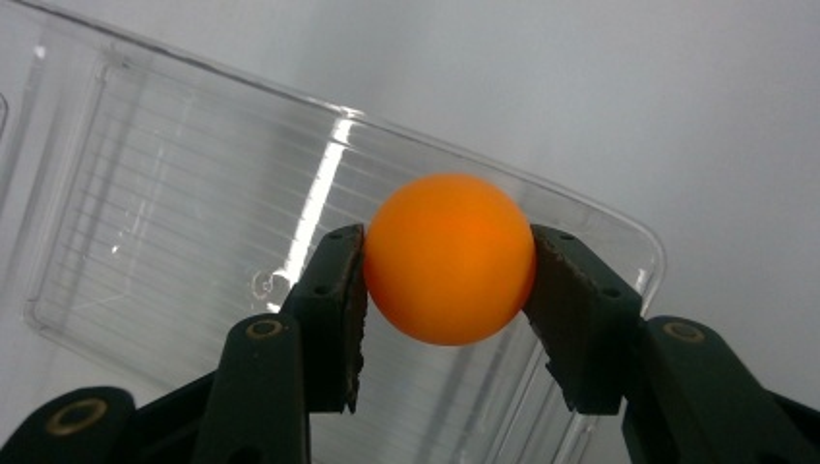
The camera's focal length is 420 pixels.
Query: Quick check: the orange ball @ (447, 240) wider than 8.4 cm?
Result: no
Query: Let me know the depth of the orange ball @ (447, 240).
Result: 7.5 cm
